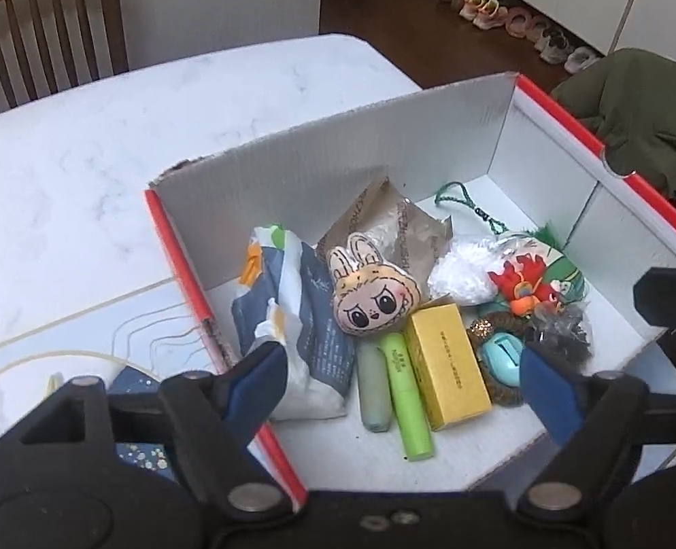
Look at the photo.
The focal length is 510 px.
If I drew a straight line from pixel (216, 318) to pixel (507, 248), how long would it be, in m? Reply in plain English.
0.201 meters or so.

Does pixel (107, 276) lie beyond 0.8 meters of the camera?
no

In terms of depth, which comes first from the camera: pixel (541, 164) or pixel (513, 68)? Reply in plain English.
Looks like pixel (541, 164).

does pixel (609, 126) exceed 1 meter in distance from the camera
no

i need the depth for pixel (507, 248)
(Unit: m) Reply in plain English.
0.329 meters or so.

